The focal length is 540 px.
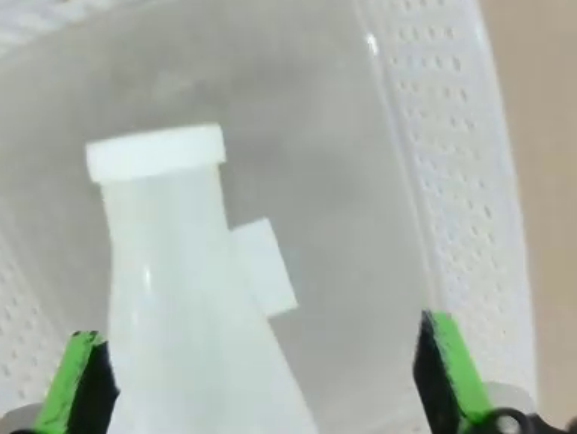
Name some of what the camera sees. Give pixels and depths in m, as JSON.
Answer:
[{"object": "flask", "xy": [199, 356], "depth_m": 0.196}]

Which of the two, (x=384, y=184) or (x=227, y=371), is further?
(x=384, y=184)

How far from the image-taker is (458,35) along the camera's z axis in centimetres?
17.7

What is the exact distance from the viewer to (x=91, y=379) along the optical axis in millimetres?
119

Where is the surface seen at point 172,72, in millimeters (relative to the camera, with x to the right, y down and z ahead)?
(-49, -62, 223)

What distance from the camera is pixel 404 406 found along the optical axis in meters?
0.31

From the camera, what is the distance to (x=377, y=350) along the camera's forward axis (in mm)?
293

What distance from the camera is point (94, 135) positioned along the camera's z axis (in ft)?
0.73

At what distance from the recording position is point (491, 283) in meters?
0.23

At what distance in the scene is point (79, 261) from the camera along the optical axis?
23.8 centimetres

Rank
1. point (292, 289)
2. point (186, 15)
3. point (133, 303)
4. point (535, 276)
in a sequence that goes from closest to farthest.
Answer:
1. point (133, 303)
2. point (186, 15)
3. point (292, 289)
4. point (535, 276)

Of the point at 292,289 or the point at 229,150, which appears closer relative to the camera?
the point at 229,150

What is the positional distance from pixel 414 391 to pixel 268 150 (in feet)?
0.57

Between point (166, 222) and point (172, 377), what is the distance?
5.9 centimetres

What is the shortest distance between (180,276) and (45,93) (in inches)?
3.96

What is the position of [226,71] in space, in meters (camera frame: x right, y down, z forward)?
(-0.027, -0.064, 0.229)

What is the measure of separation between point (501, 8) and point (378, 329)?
0.18m

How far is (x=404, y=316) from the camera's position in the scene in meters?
0.29
